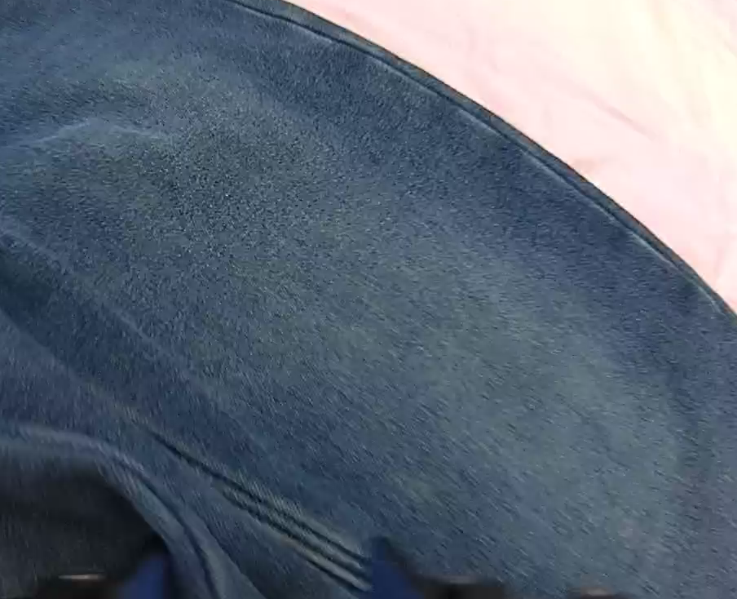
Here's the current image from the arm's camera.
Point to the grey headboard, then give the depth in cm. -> Not in this picture
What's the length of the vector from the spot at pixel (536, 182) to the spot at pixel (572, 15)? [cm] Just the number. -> 20.5
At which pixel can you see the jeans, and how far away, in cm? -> (280, 263), 23.6 cm
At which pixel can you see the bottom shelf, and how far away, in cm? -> Not found
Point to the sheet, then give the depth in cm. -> (648, 20), 42.2 cm
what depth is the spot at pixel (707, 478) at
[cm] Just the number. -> 23.8
